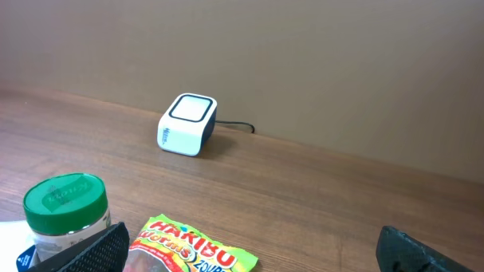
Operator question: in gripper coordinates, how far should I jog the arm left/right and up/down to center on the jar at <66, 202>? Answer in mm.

It's 172 millimetres left and 77 millimetres down.

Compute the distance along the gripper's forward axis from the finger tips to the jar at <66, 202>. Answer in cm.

Around 11.9 centimetres forward.

